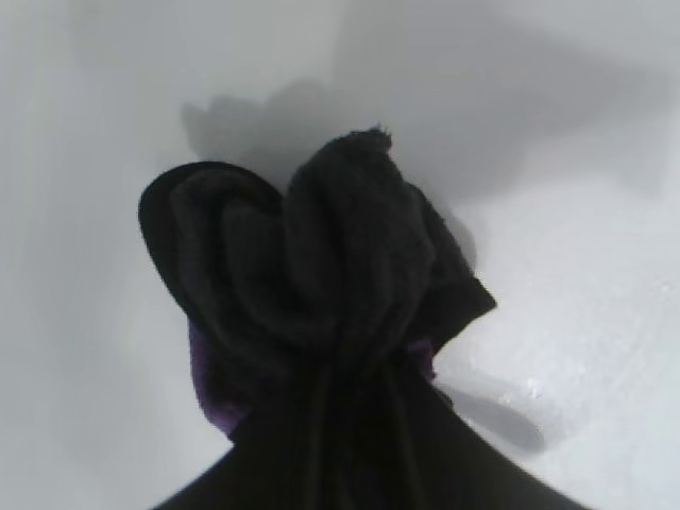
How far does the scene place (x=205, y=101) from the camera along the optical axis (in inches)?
6.00

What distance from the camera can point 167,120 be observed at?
15.5cm

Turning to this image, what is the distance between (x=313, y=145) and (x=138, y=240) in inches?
2.44

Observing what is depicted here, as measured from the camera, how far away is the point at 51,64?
0.506 ft

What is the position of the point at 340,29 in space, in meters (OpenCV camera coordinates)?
(-0.001, -0.056, 0.144)

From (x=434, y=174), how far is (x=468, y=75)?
27 millimetres

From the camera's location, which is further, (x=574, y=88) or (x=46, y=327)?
(x=46, y=327)

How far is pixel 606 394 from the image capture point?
0.164 m

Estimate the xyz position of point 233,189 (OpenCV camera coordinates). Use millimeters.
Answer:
(-29, -14, 145)

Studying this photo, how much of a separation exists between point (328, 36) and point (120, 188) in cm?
7.5

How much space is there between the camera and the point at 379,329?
0.351 feet

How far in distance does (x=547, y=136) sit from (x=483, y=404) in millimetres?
82

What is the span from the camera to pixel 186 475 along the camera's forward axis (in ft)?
0.623

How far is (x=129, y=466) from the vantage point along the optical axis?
19.1 cm

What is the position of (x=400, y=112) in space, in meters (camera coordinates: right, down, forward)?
(0.015, -0.035, 0.147)

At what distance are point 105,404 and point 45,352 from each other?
0.086 ft

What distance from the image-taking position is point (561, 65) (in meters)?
0.144

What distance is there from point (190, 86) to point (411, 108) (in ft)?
0.201

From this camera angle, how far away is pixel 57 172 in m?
0.163
